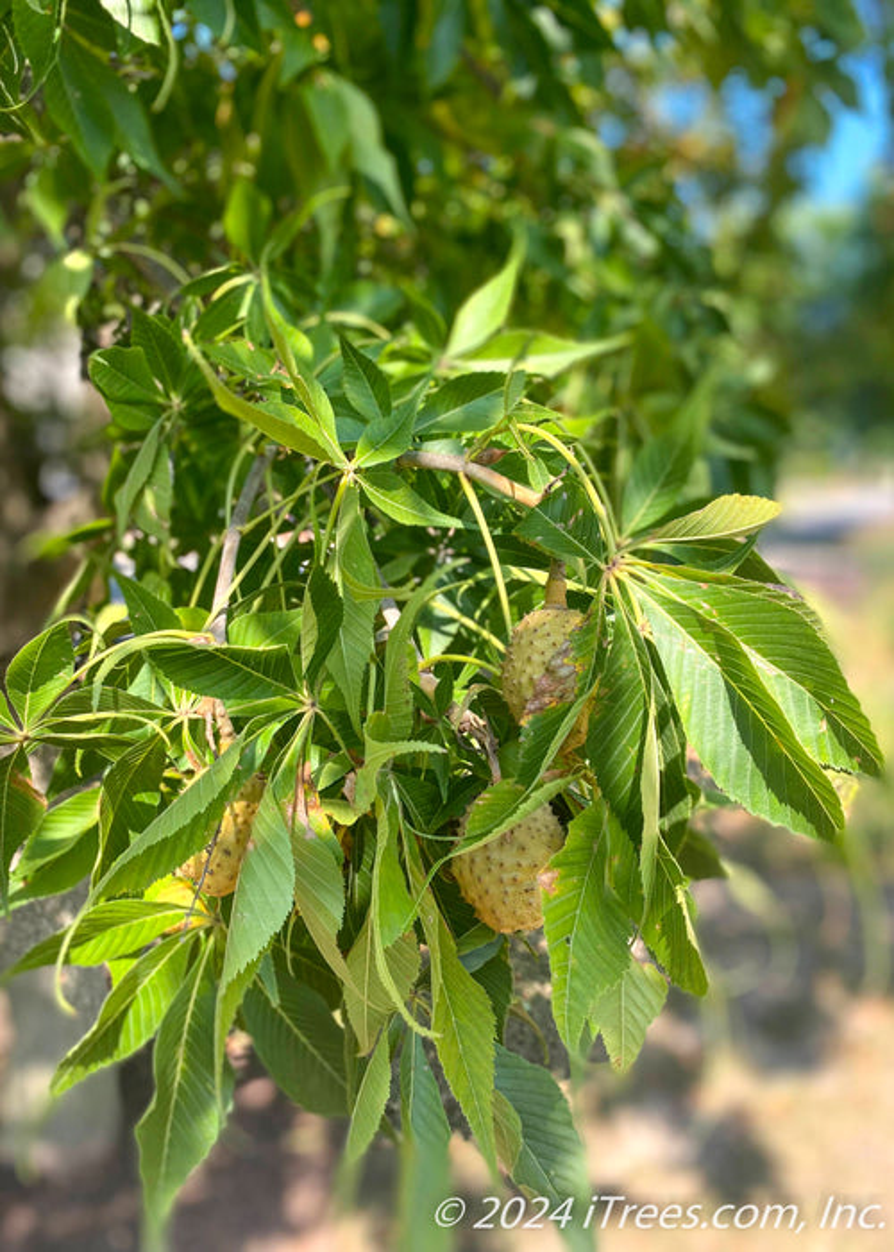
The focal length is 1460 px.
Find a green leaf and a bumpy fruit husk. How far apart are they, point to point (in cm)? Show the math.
Green leaf: pixel (179, 1095), depth ≈ 47.7 cm
Bumpy fruit husk: pixel (544, 668), depth ≈ 45.6 cm
Gap in the image plane ≈ 18.3 cm
Depth gap = 47.7 - 45.6 = 2.1 cm
Distance = √(gap in the image plane² + depth gap²) = √(18.3² + 2.1²) = 18.4 cm
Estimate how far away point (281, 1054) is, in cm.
54.2
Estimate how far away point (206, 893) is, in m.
0.489
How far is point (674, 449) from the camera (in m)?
0.517
